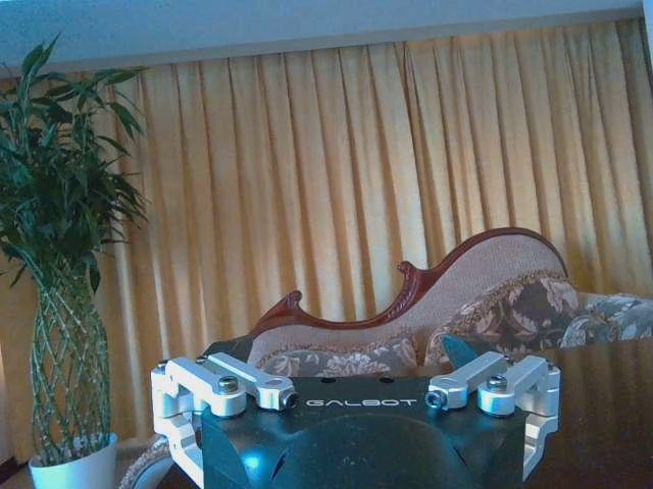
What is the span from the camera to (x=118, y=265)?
2.47 m

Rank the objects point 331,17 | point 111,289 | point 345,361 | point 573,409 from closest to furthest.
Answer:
point 573,409 → point 345,361 → point 331,17 → point 111,289

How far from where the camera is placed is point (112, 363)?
244.5 cm

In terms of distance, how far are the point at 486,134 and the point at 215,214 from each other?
1816 millimetres

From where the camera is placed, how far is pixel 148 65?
8.155 ft

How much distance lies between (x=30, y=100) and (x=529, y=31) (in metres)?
2.90

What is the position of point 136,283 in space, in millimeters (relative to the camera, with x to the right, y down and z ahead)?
(-1185, 214, 2475)

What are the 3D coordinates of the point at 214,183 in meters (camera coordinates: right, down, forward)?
(-0.706, -0.409, 2.508)

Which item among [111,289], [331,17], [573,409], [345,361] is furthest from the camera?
[111,289]

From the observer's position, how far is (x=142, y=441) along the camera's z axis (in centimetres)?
241.3

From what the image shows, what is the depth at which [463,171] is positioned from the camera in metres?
2.60

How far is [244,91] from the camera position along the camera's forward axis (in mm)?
2530

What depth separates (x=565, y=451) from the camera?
0.44 meters

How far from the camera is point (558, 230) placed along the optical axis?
2613mm

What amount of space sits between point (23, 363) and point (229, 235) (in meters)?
1.43

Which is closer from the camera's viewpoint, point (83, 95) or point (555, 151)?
point (83, 95)

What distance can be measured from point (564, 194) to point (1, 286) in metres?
3.57

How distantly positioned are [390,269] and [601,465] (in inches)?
83.63

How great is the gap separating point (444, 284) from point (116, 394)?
202.5cm

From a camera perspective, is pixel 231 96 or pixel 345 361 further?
pixel 231 96

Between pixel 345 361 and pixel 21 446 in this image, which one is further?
pixel 21 446

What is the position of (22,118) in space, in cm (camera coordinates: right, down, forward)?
(-131.0, -56.2, 171.3)

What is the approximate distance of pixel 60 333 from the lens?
1791 millimetres
